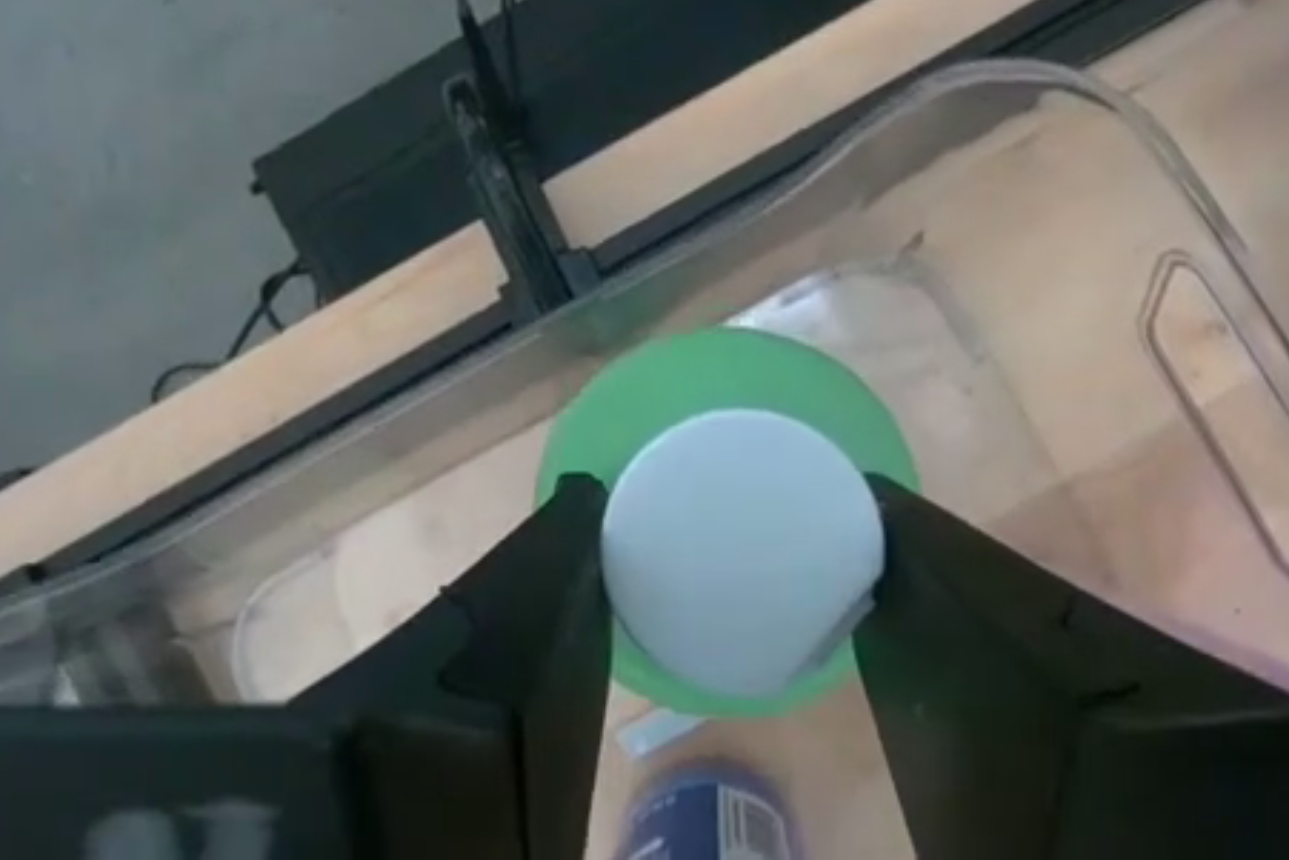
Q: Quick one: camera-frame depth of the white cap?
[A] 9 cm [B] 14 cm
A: A
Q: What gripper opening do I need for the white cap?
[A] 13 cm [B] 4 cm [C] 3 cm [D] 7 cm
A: C
